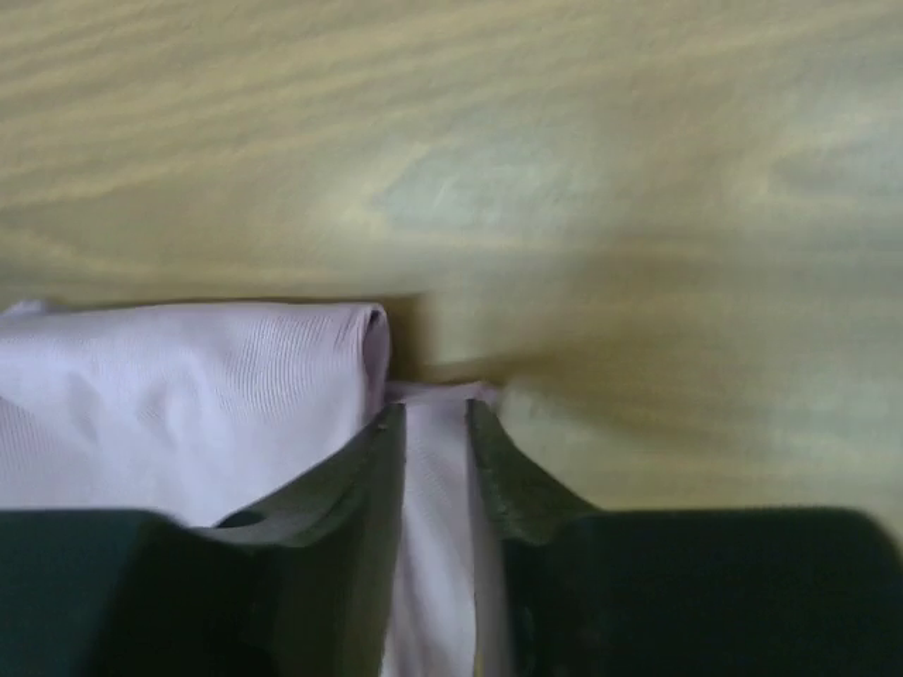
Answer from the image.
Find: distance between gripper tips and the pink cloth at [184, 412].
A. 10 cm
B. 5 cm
A
